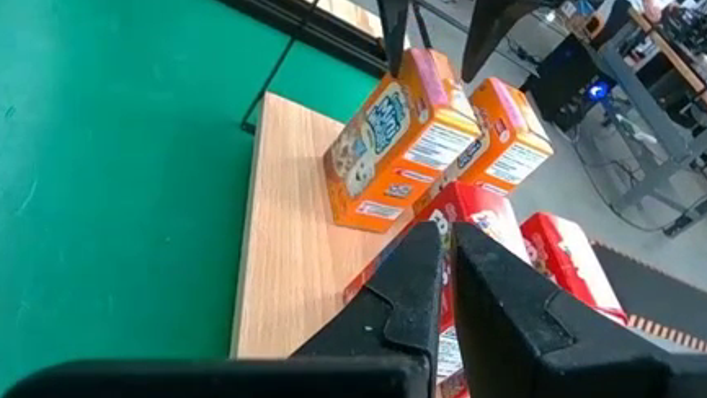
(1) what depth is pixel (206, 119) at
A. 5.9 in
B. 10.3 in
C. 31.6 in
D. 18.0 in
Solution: D.
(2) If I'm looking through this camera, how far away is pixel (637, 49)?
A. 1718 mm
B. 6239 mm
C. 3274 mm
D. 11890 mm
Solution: C.
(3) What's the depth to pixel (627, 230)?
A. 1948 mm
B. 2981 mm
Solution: B.
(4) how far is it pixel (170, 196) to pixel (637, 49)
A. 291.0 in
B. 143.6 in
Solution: B.
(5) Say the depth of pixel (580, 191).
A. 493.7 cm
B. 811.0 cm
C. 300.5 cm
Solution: C.
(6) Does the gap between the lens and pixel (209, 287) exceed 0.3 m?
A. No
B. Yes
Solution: B.
